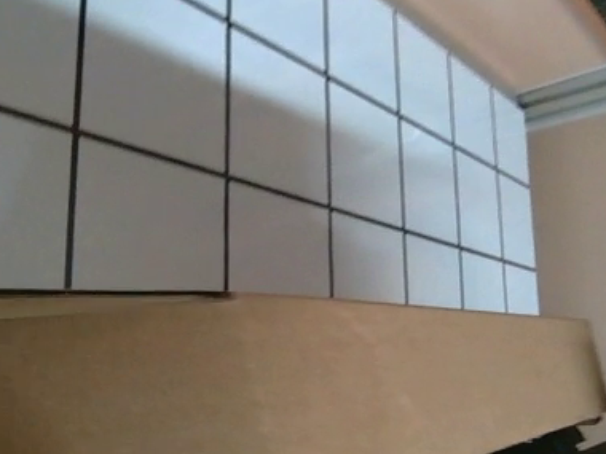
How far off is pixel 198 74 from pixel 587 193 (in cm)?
59.5

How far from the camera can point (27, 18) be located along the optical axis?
0.288 m

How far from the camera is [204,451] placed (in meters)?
0.120

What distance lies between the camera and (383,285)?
48.8cm

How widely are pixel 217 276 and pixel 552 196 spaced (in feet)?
1.954

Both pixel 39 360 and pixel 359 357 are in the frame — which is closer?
pixel 39 360

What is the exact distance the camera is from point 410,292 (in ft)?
1.695

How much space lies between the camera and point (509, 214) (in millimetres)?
706

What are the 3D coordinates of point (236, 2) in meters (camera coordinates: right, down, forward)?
(-0.042, -0.142, 0.405)

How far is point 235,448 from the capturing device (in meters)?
0.125

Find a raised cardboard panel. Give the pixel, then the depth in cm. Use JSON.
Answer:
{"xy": [286, 395], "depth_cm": 14.1}

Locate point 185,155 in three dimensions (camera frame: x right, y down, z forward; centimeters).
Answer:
(-6.5, -4.0, 35.1)

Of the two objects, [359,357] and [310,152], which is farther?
[310,152]

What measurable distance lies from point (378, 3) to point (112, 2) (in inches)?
11.10

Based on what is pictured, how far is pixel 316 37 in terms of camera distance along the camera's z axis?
0.469 meters

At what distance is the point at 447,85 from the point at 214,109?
329 millimetres

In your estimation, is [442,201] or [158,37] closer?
[158,37]

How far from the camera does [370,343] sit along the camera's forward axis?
17.2 centimetres
